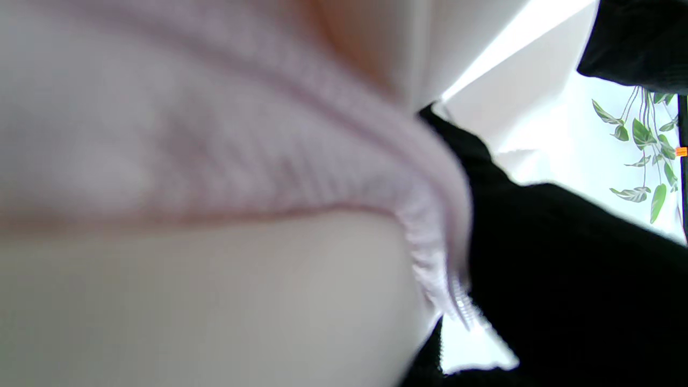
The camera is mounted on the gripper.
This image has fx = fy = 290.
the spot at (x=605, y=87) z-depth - 677 mm
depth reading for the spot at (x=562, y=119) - 628 mm
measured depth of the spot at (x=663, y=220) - 699 mm
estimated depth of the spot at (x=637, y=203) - 666 mm
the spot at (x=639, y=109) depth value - 704 mm
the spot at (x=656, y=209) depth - 692 mm
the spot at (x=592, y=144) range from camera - 642 mm
